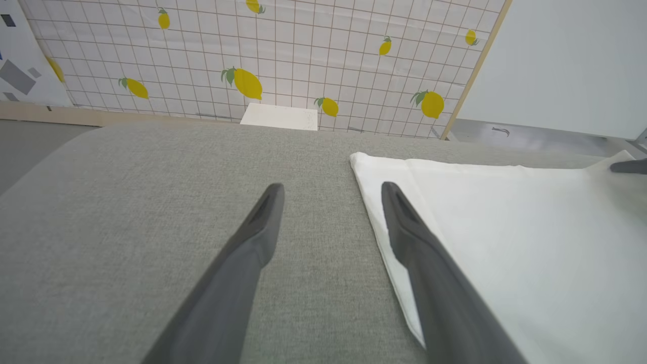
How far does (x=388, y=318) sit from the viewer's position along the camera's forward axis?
5.64 inches

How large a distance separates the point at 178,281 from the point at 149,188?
0.316 ft

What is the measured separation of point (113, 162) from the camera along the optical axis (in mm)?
230

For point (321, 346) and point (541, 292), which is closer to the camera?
point (321, 346)

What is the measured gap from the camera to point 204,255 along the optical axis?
0.534 feet

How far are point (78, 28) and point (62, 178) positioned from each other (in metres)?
0.704

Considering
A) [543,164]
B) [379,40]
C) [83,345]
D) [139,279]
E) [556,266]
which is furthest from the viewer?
[379,40]

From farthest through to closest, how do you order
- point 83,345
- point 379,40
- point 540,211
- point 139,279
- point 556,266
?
1. point 379,40
2. point 540,211
3. point 556,266
4. point 139,279
5. point 83,345

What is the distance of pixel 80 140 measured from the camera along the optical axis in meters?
0.263

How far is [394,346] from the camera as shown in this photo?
0.133 metres

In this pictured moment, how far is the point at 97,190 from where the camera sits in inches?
7.94

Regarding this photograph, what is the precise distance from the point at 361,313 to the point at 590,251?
0.210m

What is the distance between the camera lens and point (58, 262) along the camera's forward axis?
153 mm

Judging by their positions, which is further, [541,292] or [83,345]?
[541,292]

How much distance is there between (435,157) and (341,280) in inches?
7.75

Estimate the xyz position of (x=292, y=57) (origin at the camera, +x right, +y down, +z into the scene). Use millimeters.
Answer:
(-84, -328, 700)

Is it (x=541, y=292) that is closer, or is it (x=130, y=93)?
(x=541, y=292)

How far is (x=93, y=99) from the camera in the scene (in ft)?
2.488

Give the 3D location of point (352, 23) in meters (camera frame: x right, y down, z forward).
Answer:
(0.080, -0.396, 0.648)

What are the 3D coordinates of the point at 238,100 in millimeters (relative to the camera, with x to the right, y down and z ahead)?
(-263, -228, 780)

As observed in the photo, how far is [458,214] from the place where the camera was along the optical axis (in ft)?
0.691

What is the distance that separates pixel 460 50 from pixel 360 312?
2.623ft

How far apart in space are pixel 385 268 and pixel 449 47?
0.748m
